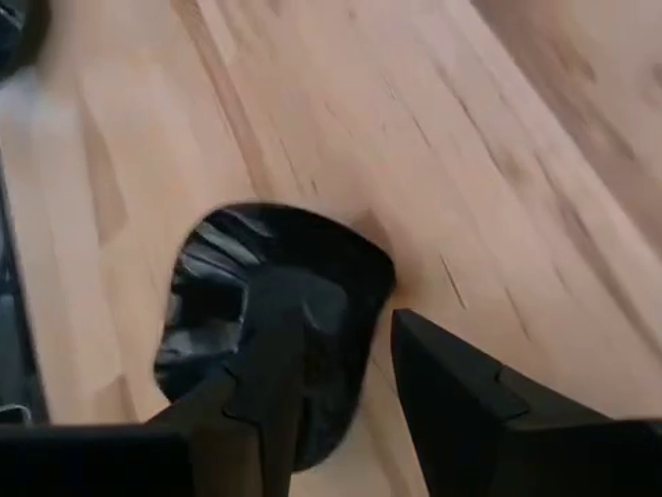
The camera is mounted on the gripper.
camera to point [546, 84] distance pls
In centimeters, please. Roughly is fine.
about 12 centimeters

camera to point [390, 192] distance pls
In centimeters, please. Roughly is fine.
about 14 centimeters

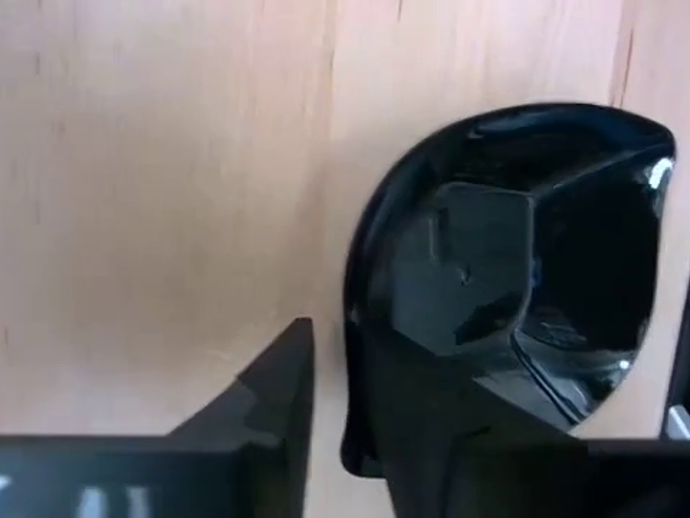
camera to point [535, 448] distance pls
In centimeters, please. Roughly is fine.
about 5 centimeters

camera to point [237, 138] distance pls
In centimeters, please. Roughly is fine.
about 10 centimeters

